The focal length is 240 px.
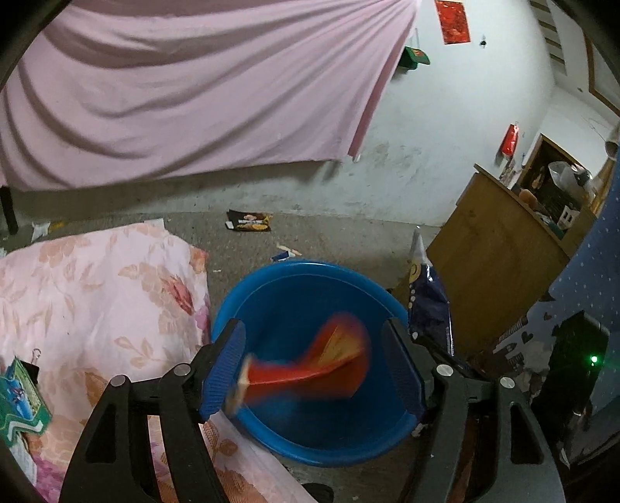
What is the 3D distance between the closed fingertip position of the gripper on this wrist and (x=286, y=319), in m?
0.26

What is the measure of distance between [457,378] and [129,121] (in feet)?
3.25

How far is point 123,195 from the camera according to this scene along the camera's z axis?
30.65 inches

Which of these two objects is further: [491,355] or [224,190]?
[224,190]

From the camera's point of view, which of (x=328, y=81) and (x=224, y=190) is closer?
(x=328, y=81)

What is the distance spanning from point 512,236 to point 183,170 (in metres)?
1.13

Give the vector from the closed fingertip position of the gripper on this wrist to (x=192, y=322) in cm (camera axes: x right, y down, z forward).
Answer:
(-13.6, 3.5, 11.2)

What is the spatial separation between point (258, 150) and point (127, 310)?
0.86 m

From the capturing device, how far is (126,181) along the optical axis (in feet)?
2.20

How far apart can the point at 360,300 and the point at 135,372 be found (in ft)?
1.04

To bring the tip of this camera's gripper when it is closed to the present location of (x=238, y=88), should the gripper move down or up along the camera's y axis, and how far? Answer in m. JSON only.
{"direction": "up", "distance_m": 0.665}

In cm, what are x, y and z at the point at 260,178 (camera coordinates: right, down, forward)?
(-24.1, -39.5, 108.1)

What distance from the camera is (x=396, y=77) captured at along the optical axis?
0.89 metres

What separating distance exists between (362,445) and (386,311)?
204mm

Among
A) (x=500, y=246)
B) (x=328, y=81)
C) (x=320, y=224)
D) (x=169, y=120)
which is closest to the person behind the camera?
(x=500, y=246)

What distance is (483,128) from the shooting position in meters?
1.38

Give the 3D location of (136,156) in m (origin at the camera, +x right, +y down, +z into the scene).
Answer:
(-0.636, -0.383, 0.632)

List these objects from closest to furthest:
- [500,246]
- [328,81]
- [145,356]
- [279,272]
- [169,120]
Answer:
[145,356] < [279,272] < [500,246] < [169,120] < [328,81]

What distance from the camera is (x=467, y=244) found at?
1.993ft

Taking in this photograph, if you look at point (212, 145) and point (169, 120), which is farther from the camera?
point (212, 145)

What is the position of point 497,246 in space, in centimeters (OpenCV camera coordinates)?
(52.8, -4.1, 52.3)

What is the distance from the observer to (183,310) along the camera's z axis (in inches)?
9.26

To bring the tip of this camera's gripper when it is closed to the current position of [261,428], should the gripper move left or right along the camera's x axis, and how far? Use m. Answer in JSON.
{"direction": "left", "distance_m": 0.047}

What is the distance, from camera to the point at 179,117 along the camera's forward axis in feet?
2.11

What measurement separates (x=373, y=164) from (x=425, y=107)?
1.688 feet

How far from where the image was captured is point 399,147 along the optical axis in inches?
49.39

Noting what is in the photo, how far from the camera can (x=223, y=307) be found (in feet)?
0.88
